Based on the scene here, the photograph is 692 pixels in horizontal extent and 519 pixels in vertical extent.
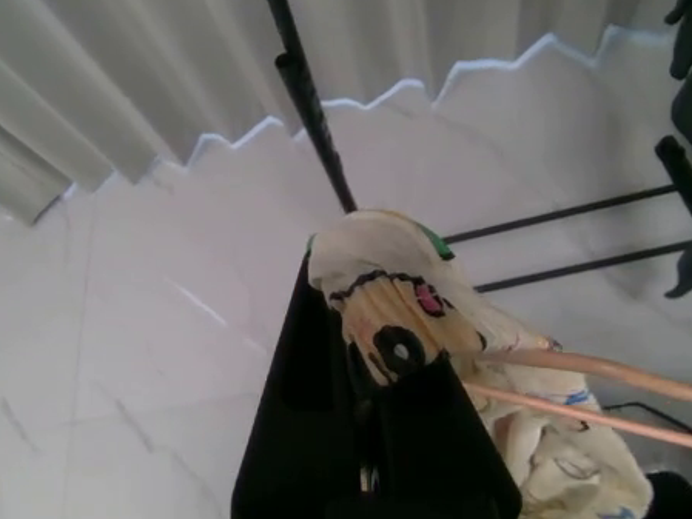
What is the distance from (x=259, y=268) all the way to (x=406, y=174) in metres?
0.469

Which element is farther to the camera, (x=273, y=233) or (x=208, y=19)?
(x=273, y=233)

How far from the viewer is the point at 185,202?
148.0 cm

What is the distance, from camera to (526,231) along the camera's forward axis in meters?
1.229

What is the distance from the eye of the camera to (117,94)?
4.134ft

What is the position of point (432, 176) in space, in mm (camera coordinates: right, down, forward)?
(225, -219, 1354)

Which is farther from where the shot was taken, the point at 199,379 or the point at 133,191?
the point at 133,191

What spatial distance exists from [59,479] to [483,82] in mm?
1546

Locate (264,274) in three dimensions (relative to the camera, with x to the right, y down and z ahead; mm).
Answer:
(-219, 42, 1328)

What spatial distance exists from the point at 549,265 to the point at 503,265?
0.099 m

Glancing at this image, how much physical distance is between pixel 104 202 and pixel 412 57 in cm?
103.6

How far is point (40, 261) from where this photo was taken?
1.498 metres

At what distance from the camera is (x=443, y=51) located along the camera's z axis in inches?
54.03

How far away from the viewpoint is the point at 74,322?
1377 mm

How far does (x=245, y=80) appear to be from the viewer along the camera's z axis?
4.508 feet

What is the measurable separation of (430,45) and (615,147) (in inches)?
20.54

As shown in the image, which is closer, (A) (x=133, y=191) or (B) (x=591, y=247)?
(B) (x=591, y=247)

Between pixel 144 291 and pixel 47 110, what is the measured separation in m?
0.547

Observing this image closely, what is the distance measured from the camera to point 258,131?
1.531 metres

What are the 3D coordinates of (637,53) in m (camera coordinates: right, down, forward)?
(0.753, -0.537, 1.370)

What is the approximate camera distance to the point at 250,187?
4.785 ft
